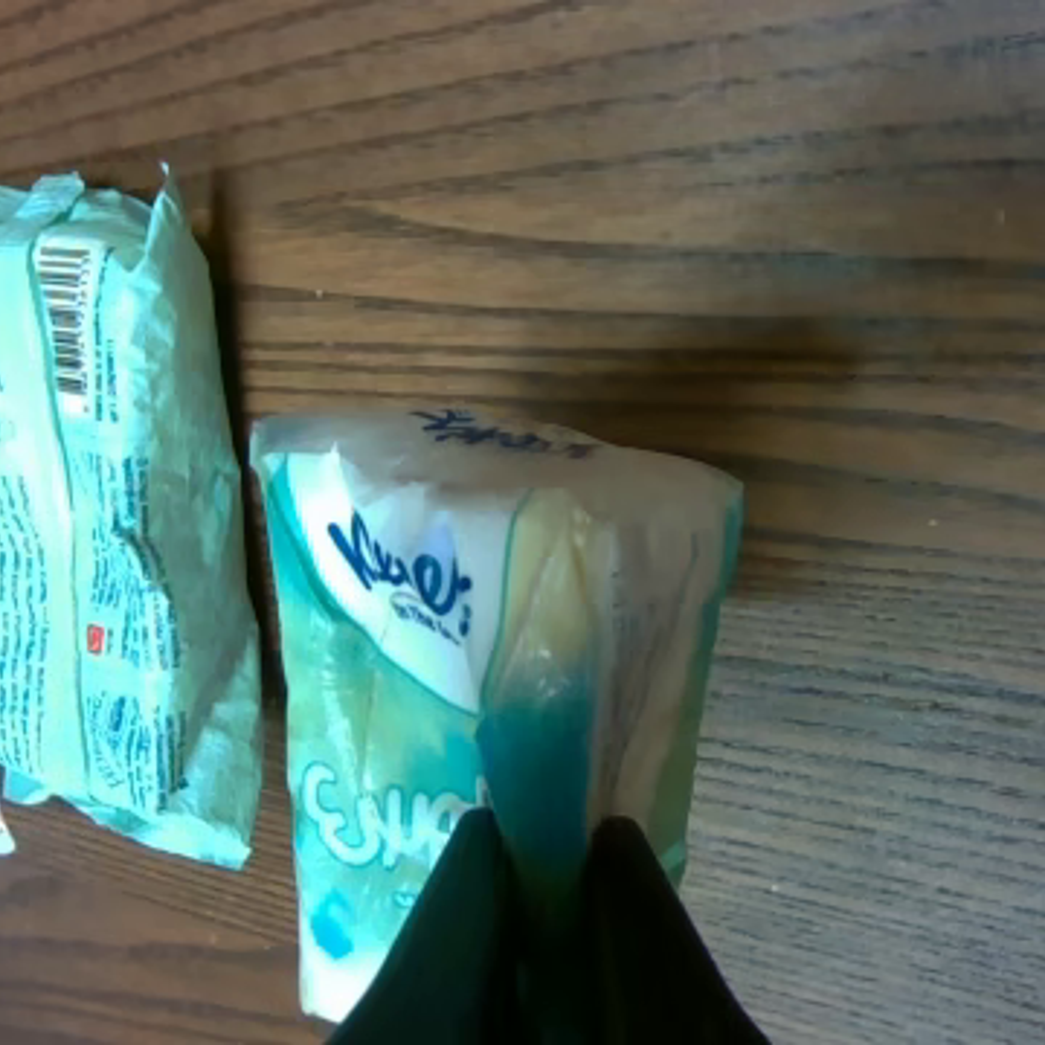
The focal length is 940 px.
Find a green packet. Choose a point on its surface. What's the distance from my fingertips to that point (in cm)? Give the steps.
Where the fingertips would meet: pixel (576, 864), depth ~ 9.5 cm
Green packet: pixel (68, 494), depth ~ 17.0 cm
Forward = object depth - fingertip depth = 17.0 - 9.5 = 7.5 cm
Right of the fingertips ~ -9.2 cm
Down from the fingertips ~ -3.9 cm
Distance = sqrt(forward**2 + right**2 + down**2) = sqrt(7.5**2 + (-9.2)**2 + (-3.9)**2) = 12.5 cm
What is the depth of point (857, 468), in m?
0.14
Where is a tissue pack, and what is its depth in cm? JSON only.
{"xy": [445, 640], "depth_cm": 9.0}
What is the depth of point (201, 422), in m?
0.17
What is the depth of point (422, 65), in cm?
14.5
